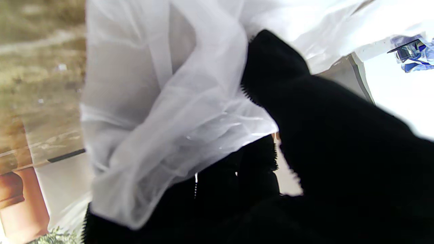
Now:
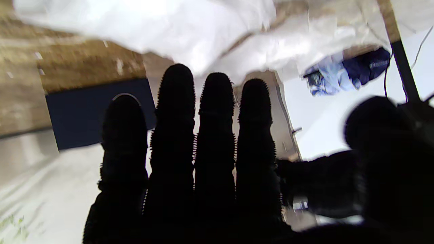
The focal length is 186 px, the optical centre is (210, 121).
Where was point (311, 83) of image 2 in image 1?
[402, 56]
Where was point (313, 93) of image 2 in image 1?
[407, 68]
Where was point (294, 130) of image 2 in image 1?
hidden
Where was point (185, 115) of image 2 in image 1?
moved
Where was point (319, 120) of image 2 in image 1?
[419, 103]
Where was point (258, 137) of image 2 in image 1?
moved
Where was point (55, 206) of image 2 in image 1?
hidden
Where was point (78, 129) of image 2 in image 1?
hidden
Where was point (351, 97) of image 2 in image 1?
out of view
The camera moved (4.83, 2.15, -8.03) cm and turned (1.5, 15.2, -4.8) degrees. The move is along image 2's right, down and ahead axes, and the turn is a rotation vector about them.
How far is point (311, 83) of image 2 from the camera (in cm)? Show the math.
In image 1: (402, 56)
Lens distortion: too large to triangulate
Depth: about 123.4 cm
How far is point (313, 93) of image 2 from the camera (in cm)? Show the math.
In image 1: (407, 68)
Lens distortion: too large to triangulate
Depth: about 125.8 cm
